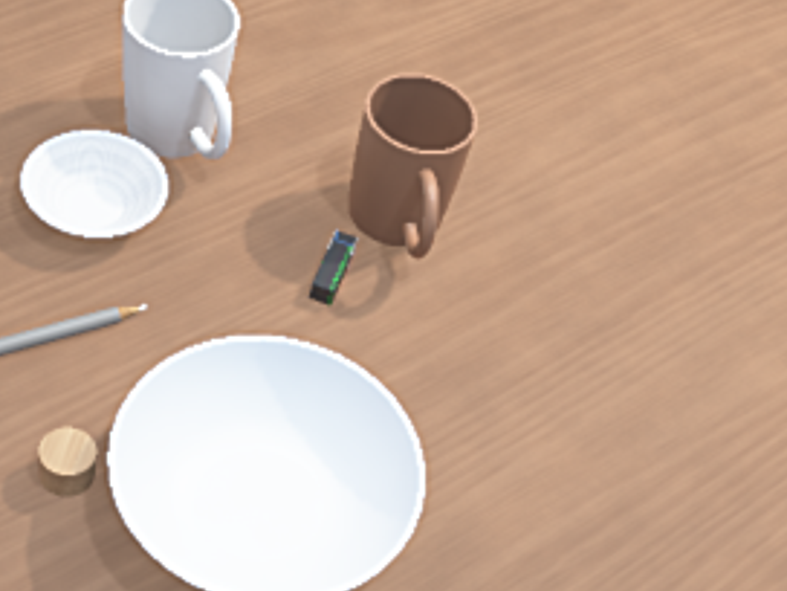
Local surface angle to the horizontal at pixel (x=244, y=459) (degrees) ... 2
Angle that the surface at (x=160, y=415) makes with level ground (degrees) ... 53
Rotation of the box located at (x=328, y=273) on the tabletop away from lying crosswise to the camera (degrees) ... 73
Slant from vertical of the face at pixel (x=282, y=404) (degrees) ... 47
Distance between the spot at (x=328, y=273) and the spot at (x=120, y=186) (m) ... 0.16
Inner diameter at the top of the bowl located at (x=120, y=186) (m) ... 0.09
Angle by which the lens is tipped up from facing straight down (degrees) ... 41
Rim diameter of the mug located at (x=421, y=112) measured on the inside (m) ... 0.07
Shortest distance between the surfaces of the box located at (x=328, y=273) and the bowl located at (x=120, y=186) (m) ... 0.11
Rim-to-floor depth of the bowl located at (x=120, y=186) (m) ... 0.02
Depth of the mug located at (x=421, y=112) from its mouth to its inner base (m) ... 0.09
